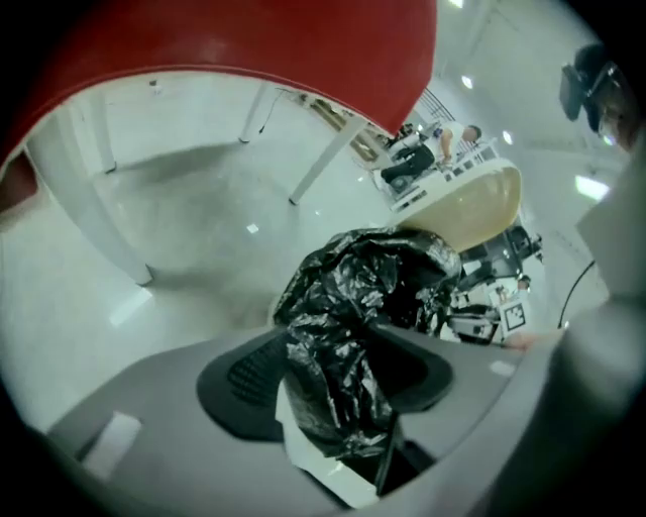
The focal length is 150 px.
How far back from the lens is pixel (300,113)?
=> 166.1 centimeters.
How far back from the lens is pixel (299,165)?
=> 98.0 centimeters.
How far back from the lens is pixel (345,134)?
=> 47.2 centimeters.
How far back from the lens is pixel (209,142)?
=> 58.5 centimeters.
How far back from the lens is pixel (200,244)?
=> 42.1 centimeters.
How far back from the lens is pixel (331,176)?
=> 120.9 centimeters.
